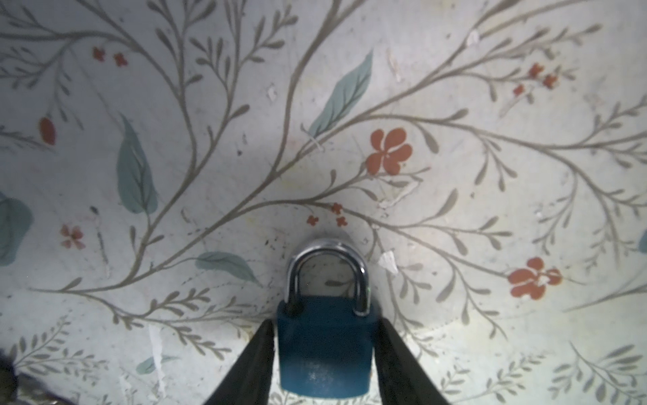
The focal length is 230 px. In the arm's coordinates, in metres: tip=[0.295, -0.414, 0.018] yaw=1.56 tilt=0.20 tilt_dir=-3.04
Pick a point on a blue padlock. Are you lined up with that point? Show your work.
Blue padlock: at (324, 353)
Where the gripper would land: (321, 334)
Gap right in the picture ≈ 0.001 m
Gap up in the picture ≈ 0.002 m
Picture right, in the arm's axes = (cos(yaw), sin(yaw)) = (cos(1.56), sin(1.56)) = (0.011, 1.000)
Picture up, in the arm's axes = (-sin(yaw), cos(yaw)) = (-1.000, 0.011)
Move = gap right × picture right + gap up × picture up = 0.001 × (0.011, 1.000) + 0.002 × (-1.000, 0.011) = (-0.002, 0.001) m
New position = tip + move = (0.295, -0.414) + (-0.002, 0.001) = (0.293, -0.413) m
Distance to move = √((-0.002)² + 0.001²) = 0.002 m
Lined up (within 0.02 m)? 0.002 < 0.02, so yes
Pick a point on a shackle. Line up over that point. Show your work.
Shackle: at (328, 244)
Where the gripper would land: (321, 334)
Gap right in the picture ≈ 0.003 m
Gap up in the picture ≈ 0.039 m
Picture right, in the arm's axes = (cos(yaw), sin(yaw)) = (cos(1.56), sin(1.56)) = (0.011, 1.000)
Picture up, in the arm's axes = (-sin(yaw), cos(yaw)) = (-1.000, 0.011)
Move = gap right × picture right + gap up × picture up = 0.003 × (0.011, 1.000) + 0.039 × (-1.000, 0.011) = (-0.039, 0.003) m
New position = tip + move = (0.295, -0.414) + (-0.039, 0.003) = (0.256, -0.411) m
Distance to move = √((-0.039)² + 0.003²) = 0.039 m
Lined up before the move (within 0.02 m)? 0.039 ≥ 0.02, so no
